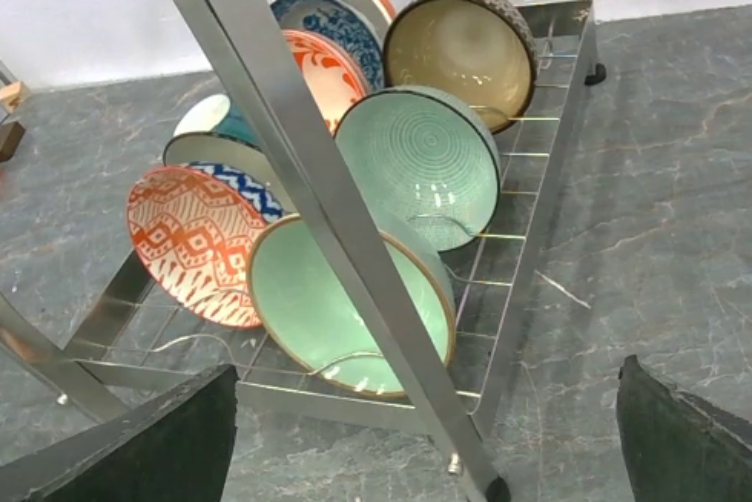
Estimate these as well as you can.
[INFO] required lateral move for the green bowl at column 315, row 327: left
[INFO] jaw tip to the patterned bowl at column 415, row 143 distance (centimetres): 29.9
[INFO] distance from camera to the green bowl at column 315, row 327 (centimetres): 38.8
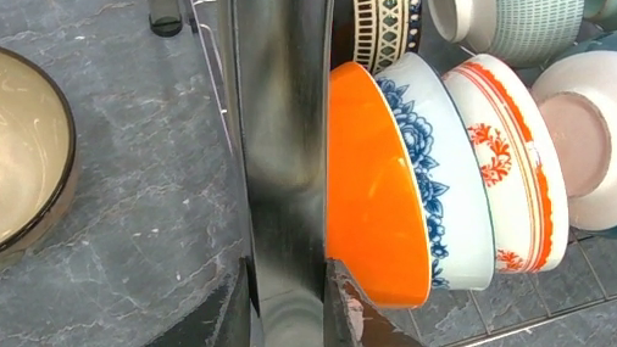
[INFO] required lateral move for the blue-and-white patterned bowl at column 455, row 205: right
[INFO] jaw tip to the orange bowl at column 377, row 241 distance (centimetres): 6.3
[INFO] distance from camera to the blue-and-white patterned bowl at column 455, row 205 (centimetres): 20.6
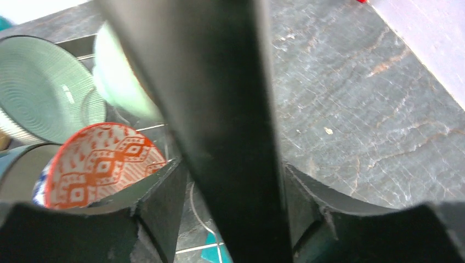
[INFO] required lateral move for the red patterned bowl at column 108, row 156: left
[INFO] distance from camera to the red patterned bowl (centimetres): 19.2
